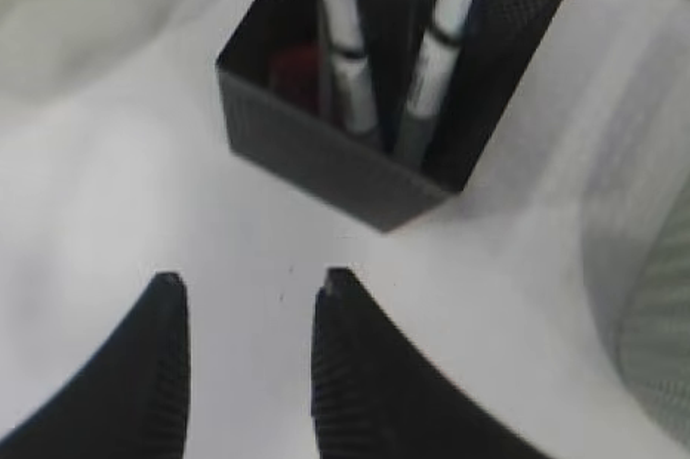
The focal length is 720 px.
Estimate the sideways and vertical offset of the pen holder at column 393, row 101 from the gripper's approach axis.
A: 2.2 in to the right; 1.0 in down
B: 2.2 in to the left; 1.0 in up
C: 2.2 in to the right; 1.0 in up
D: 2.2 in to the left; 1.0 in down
A: 2.2 in to the right; 1.0 in down

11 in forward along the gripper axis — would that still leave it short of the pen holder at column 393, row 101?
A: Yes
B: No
B: No

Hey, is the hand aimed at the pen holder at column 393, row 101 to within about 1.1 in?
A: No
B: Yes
A: No

